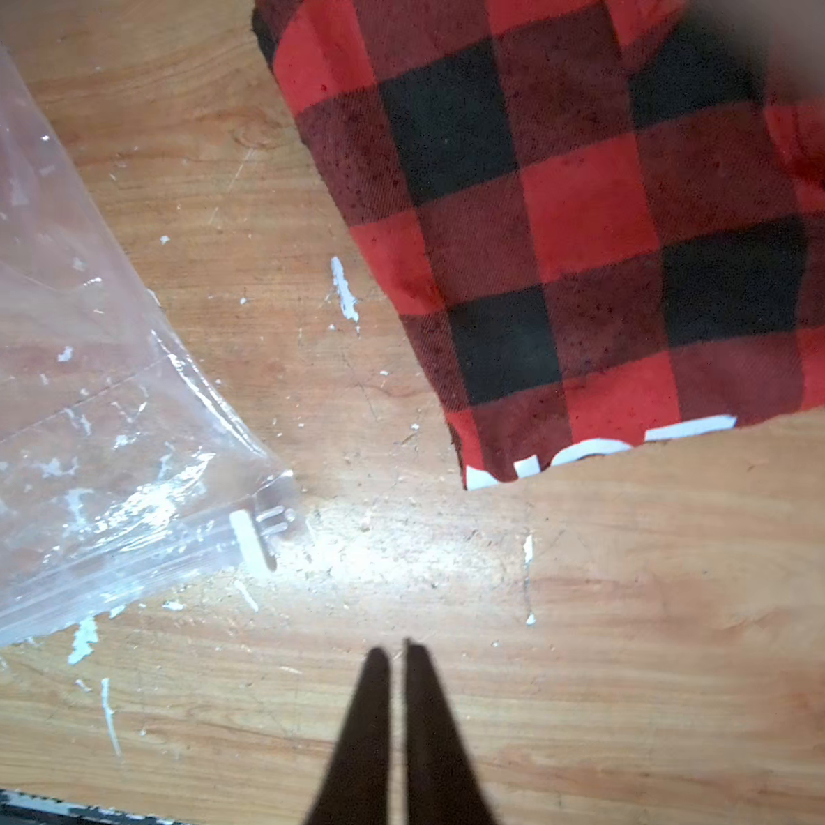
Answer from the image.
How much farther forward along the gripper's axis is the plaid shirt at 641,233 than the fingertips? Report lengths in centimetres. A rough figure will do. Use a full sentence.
The fingertips would draw even with the plaid shirt at 641,233 after a forward move of 11 centimetres.
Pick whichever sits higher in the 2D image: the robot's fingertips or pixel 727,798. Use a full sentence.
The robot's fingertips are higher in the 2D image.
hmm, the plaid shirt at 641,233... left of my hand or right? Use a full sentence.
In this image, the plaid shirt at 641,233 sits on the gripper's right.
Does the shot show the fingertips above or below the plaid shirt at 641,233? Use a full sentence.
The fingertips appear below the plaid shirt at 641,233 in the shot.
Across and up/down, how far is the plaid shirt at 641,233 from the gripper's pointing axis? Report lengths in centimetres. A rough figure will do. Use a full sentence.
To line the gripper up with the plaid shirt at 641,233 in its own frame, it should move 8 centimetres to the right and 7 centimetres up.
